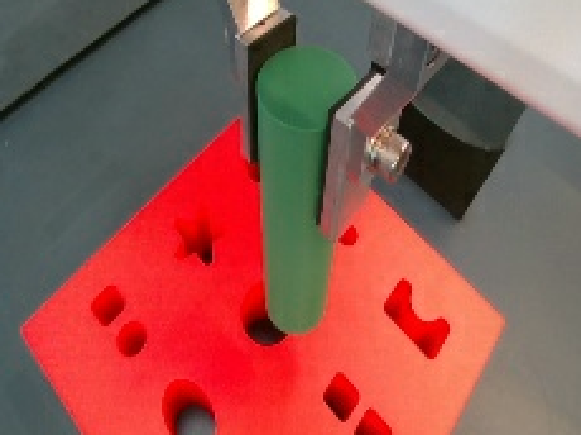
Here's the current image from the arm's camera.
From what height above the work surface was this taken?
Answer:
291 millimetres
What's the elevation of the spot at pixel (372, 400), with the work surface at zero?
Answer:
49 millimetres
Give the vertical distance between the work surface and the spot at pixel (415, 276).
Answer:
50 millimetres
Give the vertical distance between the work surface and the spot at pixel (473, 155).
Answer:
57 millimetres
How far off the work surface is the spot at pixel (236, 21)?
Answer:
211 millimetres
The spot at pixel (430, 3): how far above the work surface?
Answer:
249 millimetres
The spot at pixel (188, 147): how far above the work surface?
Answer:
0 millimetres
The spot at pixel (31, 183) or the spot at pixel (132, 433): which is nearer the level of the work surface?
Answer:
The spot at pixel (31, 183)
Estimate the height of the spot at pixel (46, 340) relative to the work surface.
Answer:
49 millimetres
